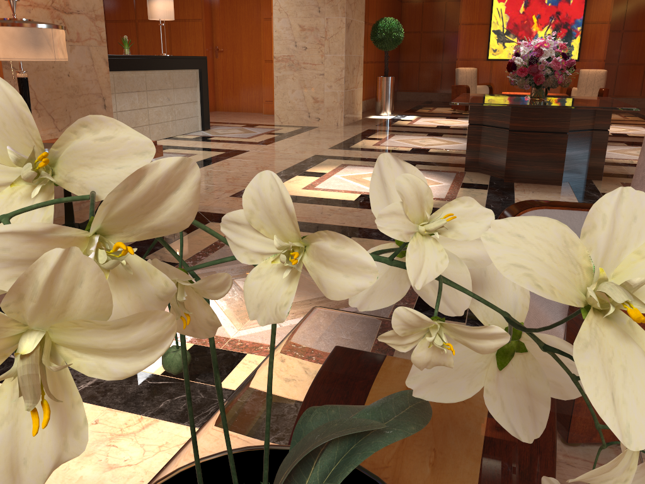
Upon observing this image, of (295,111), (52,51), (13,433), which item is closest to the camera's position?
(13,433)

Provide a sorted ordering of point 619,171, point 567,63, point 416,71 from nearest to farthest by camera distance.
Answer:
1. point 567,63
2. point 619,171
3. point 416,71

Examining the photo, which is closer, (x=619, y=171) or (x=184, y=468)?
(x=184, y=468)

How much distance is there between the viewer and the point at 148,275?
0.98 ft

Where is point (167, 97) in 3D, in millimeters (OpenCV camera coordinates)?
(-2213, -1740, 7987)

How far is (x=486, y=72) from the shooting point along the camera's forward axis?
1320 cm

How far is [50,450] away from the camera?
0.27 metres

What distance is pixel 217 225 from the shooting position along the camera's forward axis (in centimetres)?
388

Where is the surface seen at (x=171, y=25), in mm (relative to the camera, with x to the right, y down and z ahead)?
(-3170, -4061, 11680)

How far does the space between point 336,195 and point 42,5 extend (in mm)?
2569

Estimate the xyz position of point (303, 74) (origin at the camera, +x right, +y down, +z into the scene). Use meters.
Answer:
(-0.32, -2.54, 9.72)

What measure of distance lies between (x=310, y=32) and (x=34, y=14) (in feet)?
20.8

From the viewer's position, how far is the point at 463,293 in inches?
18.9

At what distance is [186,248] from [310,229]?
861 millimetres

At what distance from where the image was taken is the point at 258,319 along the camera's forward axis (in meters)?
0.34

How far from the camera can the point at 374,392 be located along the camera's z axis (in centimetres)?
110

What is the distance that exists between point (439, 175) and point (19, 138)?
548 cm

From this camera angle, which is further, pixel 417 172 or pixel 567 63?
pixel 567 63

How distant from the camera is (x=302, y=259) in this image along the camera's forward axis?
1.07ft

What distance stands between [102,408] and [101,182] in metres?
1.73

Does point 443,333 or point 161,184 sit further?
point 443,333

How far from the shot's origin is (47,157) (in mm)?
382

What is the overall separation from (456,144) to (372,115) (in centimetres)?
423
